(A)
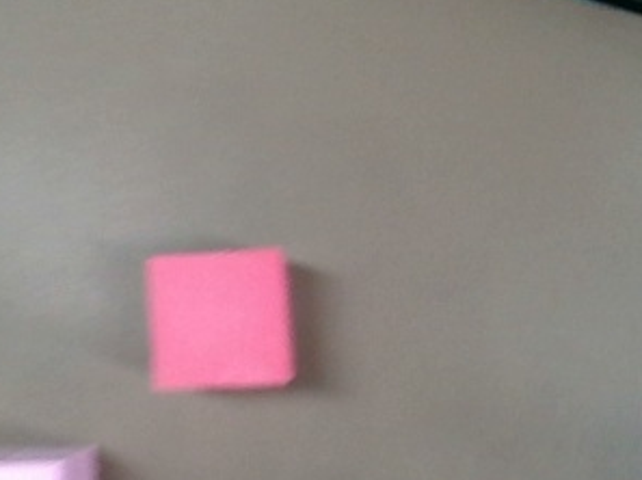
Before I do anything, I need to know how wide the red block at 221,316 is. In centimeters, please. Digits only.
6.4
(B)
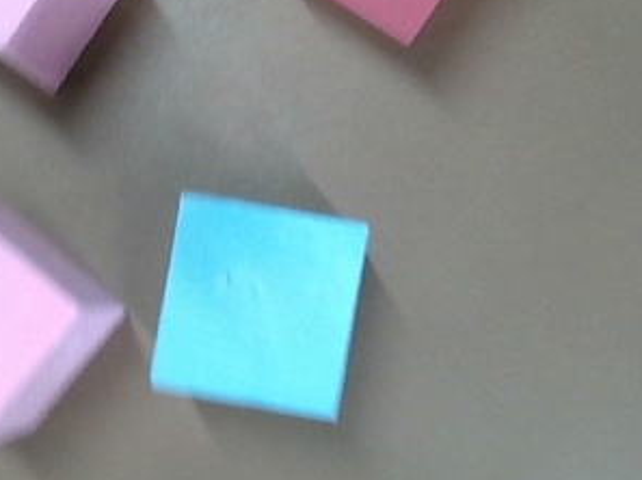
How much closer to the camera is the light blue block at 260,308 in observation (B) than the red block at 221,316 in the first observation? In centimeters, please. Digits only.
10.6
